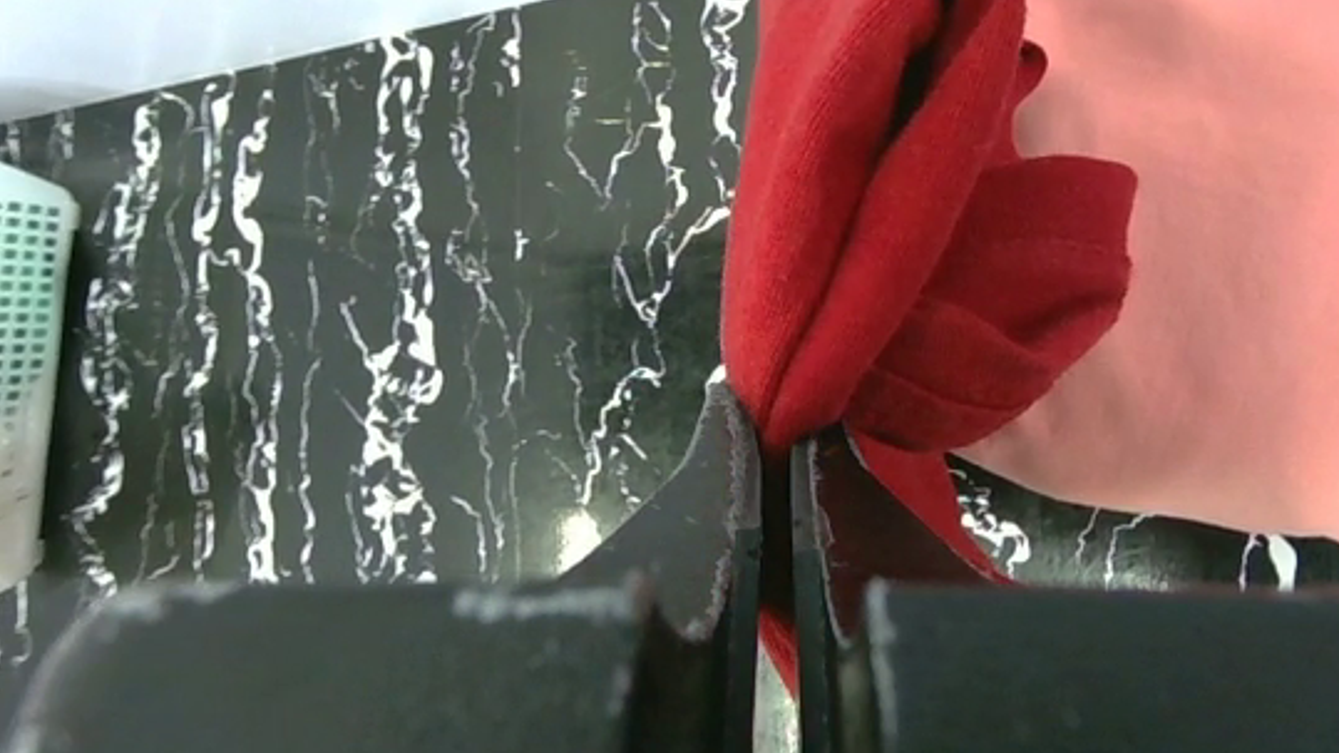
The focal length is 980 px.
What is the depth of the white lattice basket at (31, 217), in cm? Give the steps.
Actual size ≈ 27.2 cm
Edge pixels: (31, 177), (31, 570)
Apparent size = 570 − 177 = 393 px
Depth = focal length × actual size ÷ apparent size = 980 × 27.2 ÷ 393 = 67.8 cm
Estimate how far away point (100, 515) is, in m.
0.653
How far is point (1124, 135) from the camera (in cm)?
29.9
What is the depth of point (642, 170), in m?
0.491
